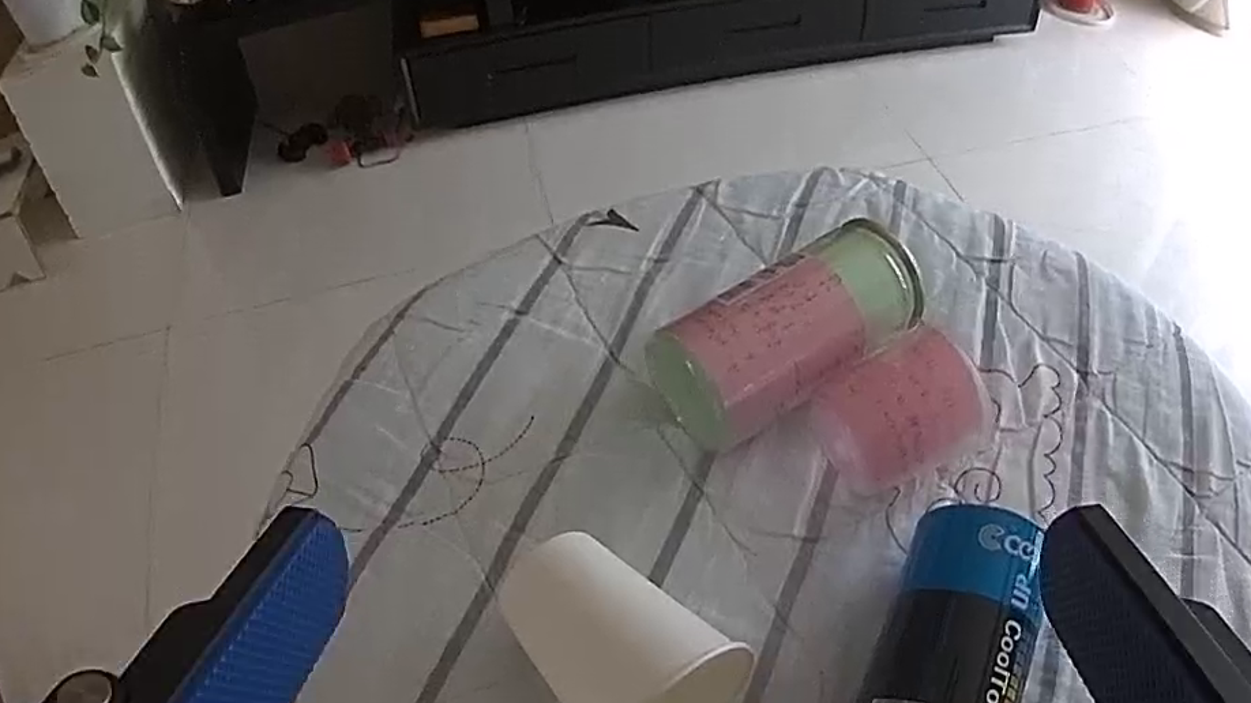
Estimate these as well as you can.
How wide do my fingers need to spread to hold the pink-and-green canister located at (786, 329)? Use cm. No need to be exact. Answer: It measures about 6 cm.
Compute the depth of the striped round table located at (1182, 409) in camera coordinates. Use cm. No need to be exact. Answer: About 42 cm.
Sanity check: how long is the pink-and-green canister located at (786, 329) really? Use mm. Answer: Best guess, 145 mm.
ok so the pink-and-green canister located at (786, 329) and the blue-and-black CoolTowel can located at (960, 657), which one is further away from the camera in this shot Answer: I'd go with the pink-and-green canister.
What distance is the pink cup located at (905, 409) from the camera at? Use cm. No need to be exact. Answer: It's 37 cm away.
